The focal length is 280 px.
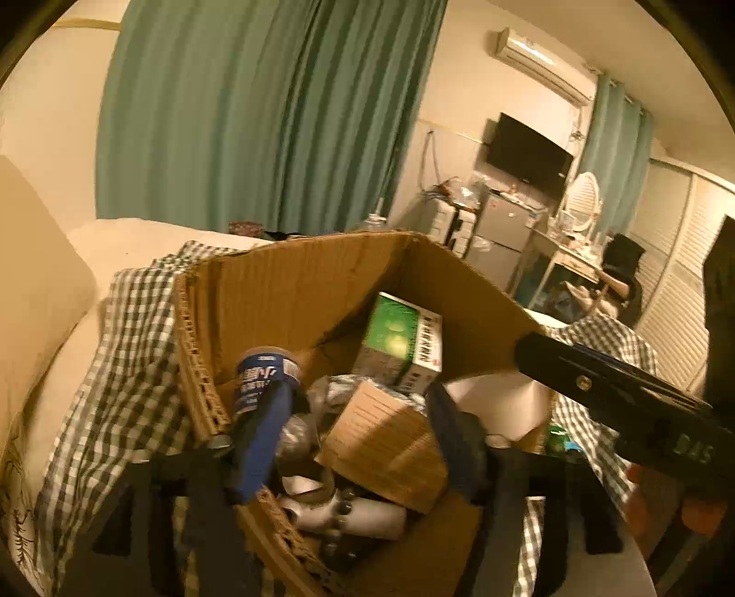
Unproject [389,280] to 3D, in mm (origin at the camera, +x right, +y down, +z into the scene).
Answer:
(40, -41, 344)

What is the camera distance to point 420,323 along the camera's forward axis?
29.9 cm

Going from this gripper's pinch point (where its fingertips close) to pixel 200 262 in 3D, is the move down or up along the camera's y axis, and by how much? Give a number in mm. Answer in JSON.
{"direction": "up", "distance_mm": 69}

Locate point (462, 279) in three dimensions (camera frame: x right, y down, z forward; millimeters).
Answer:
(115, -38, 293)

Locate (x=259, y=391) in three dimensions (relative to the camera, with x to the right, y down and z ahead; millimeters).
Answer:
(-76, 60, 206)

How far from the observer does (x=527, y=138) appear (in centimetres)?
151.8

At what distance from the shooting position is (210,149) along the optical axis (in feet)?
3.199

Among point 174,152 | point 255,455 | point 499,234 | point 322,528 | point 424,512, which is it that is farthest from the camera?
point 499,234

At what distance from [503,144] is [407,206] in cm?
90.6

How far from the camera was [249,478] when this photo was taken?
69 mm

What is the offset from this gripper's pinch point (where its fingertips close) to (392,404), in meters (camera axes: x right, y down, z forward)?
(0.028, 0.036, 0.083)

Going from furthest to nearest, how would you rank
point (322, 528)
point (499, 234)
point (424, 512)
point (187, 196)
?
point (499, 234) > point (187, 196) > point (424, 512) > point (322, 528)

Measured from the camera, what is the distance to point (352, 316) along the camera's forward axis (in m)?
0.343

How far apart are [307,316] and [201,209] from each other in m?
1.170

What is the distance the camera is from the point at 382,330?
0.275 m

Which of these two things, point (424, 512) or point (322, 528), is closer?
point (322, 528)

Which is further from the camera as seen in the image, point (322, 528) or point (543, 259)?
point (543, 259)

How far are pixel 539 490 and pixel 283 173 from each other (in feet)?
7.343

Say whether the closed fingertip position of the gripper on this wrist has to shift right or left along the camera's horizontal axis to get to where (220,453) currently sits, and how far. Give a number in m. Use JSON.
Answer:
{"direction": "left", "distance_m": 0.041}

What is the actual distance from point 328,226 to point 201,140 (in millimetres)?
1345

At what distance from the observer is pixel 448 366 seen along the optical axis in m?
0.329

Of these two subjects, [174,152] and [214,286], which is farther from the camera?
[174,152]

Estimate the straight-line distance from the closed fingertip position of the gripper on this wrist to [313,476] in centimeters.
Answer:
11.4

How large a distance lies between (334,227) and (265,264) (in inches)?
81.70

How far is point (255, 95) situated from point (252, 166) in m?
0.514

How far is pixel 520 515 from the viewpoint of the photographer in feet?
0.147

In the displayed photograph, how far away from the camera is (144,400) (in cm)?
19.2
